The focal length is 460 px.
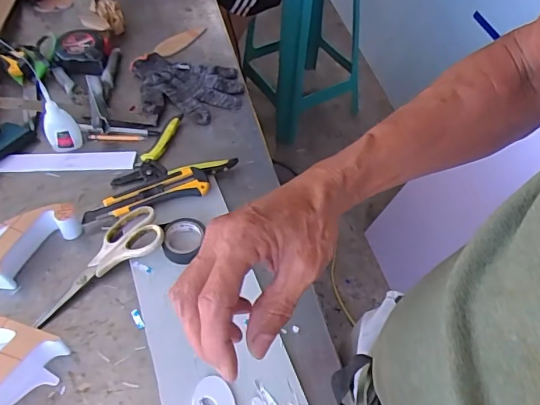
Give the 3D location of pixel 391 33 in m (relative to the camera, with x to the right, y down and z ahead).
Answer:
(0.449, -0.626, 1.722)

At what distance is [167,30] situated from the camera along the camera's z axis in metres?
0.883

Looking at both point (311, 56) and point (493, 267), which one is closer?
point (493, 267)

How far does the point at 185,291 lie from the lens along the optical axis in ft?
0.921

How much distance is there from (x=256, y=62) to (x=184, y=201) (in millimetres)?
1349

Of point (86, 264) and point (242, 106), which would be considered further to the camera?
point (242, 106)

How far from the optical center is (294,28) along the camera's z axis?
1.488 meters

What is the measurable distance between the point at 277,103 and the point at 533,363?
4.810ft

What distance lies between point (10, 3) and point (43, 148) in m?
0.387

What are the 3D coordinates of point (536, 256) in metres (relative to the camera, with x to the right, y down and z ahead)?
(0.147, 0.030, 0.256)

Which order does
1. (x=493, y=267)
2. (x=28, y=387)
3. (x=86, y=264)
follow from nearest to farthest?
(x=493, y=267) < (x=28, y=387) < (x=86, y=264)

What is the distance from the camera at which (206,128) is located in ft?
2.380

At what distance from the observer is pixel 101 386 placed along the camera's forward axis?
1.596 ft

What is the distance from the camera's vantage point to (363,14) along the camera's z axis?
66.00 inches

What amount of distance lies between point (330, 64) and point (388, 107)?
0.370 meters

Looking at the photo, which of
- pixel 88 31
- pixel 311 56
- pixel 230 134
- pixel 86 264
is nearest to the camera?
pixel 86 264

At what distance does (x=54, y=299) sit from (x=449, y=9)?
1652 mm

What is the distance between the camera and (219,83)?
2.551ft

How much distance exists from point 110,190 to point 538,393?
0.558 metres

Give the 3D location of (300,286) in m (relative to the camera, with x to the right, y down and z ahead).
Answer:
(0.019, 0.052, 0.289)

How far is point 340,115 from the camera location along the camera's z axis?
1.847 m

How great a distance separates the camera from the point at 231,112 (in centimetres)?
75.0
